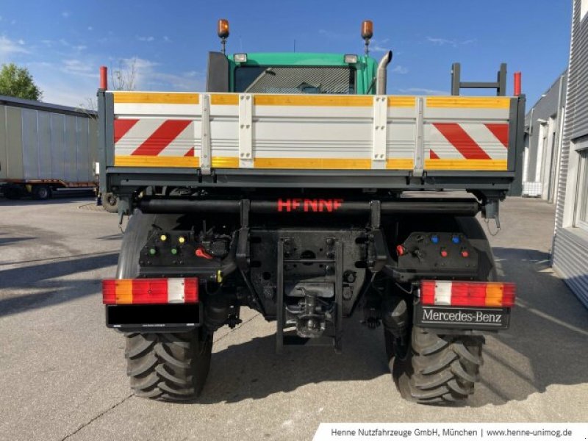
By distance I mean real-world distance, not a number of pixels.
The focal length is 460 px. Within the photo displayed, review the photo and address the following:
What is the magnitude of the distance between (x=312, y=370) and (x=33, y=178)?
21.5 metres

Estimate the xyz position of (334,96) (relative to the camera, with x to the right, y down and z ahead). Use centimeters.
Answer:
(25, -77, 287)

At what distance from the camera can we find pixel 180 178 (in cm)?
296

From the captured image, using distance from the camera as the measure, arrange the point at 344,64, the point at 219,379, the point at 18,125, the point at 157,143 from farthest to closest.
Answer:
the point at 18,125 → the point at 344,64 → the point at 219,379 → the point at 157,143

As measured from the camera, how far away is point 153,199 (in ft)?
10.1

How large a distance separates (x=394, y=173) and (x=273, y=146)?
0.78 metres

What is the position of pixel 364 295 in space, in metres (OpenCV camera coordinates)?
(0.54, 0.58, 3.52)

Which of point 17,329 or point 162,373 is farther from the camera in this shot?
point 17,329

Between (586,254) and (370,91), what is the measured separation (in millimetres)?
4223

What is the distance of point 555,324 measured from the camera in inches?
216

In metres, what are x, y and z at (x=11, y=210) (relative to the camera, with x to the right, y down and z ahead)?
(-10.92, -0.38, 17.81)

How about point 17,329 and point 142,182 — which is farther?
point 17,329

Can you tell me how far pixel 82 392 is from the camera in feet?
12.0

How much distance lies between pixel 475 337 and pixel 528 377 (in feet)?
3.78

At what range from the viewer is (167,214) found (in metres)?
3.29

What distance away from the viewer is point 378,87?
328 cm

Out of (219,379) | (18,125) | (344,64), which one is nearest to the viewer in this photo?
(219,379)

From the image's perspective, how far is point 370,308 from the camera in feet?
11.9

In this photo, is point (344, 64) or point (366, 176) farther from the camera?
point (344, 64)

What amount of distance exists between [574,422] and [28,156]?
2304 cm

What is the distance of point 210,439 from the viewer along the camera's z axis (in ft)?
9.90

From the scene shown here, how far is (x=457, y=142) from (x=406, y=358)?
1693 mm

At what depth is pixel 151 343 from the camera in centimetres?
326
